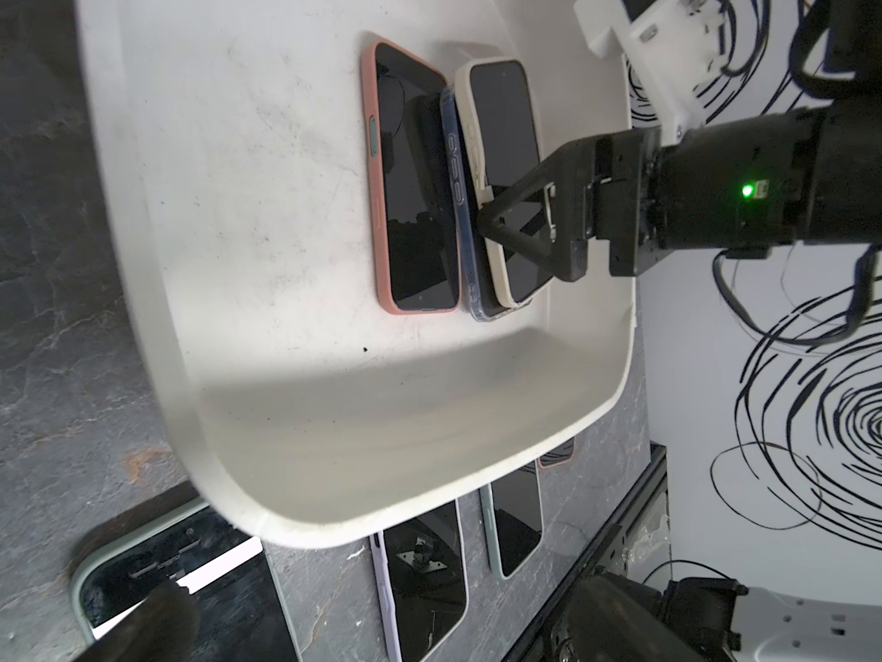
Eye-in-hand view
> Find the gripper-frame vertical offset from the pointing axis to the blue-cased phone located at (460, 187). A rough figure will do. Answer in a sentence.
For the arm to point straight at the blue-cased phone located at (460, 187), its up/down shift in the tool frame is 7 centimetres up.
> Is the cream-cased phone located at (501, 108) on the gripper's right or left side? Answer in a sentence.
To reach the cream-cased phone located at (501, 108), the hand has to go right.
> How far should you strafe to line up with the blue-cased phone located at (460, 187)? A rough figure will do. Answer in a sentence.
Compared with the fingertips, the blue-cased phone located at (460, 187) sits off to the side by 5 centimetres to the right.
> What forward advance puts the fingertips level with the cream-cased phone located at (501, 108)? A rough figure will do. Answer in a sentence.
To be level with the cream-cased phone located at (501, 108), the gripper must still advance 27 centimetres.
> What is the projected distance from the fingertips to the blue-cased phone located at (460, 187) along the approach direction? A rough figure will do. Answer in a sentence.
The remaining forward travel before the fingers are even with the blue-cased phone located at (460, 187) is 24 centimetres.
